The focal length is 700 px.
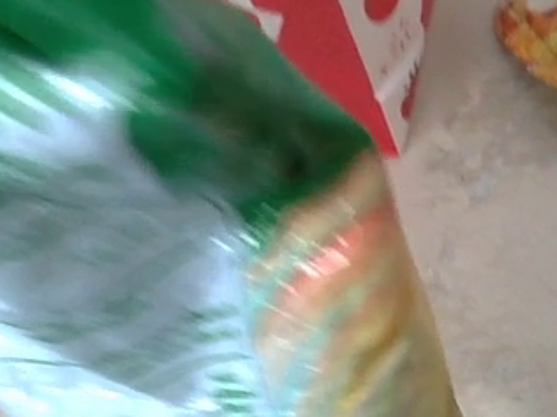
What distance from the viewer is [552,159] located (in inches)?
14.71

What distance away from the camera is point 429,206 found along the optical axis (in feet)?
1.283

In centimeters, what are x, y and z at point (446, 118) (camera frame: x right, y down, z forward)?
(10.1, -5.3, 42.2)

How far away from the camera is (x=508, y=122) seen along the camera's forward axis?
400 mm

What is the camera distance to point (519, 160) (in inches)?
15.06

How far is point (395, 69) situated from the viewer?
0.389m

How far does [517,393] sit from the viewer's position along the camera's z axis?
0.312 m

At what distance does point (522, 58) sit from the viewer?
1.319ft

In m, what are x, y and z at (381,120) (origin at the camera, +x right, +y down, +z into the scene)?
(0.058, -0.049, 0.398)

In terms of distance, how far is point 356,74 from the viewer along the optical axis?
369mm

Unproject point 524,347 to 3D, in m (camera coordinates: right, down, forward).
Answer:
(0.114, 0.065, 0.323)

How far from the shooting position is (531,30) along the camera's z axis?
1.347ft
